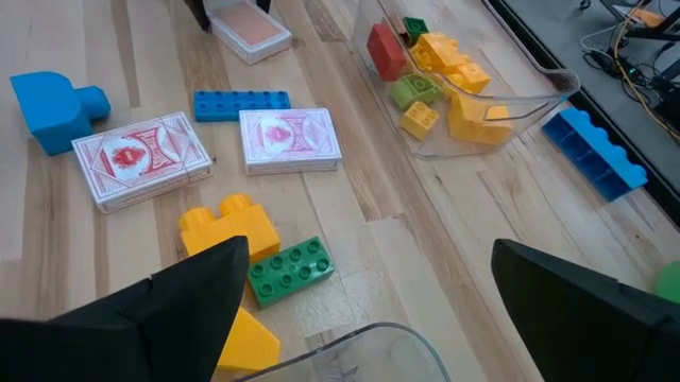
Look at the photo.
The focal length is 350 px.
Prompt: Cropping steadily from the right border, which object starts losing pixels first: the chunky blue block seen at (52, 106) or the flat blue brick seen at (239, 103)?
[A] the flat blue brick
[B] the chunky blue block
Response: A

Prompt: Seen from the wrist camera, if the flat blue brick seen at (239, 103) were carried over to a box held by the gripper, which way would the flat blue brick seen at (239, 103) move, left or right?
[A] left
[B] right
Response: B

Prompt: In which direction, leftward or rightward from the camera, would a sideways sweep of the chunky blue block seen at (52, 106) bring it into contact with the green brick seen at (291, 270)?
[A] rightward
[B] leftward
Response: A

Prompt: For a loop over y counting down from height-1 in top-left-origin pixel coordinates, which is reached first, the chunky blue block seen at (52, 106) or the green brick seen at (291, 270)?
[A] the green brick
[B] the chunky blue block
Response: A

